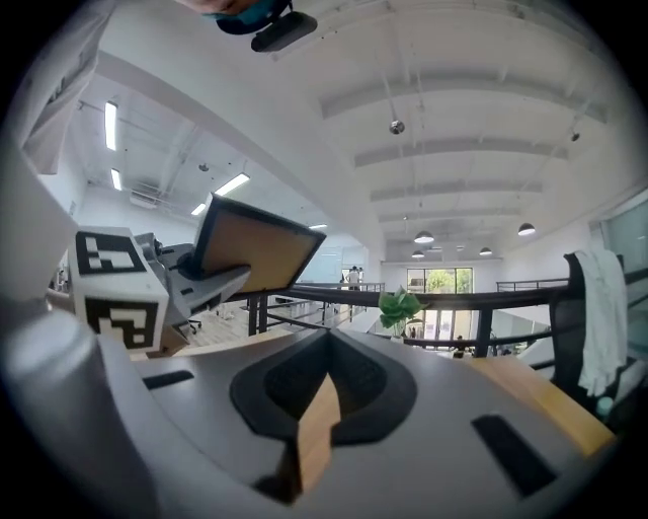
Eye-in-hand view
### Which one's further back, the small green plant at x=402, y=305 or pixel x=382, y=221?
pixel x=382, y=221

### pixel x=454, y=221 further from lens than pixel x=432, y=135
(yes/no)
Yes.

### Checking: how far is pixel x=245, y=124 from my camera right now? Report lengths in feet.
3.1

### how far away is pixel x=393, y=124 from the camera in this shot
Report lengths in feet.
4.6

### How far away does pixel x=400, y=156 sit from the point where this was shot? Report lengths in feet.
8.7

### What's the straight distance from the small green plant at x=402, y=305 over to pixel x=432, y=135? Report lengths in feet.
11.0

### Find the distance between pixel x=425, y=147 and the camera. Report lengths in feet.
7.8

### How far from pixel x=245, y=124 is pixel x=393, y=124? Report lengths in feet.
5.2

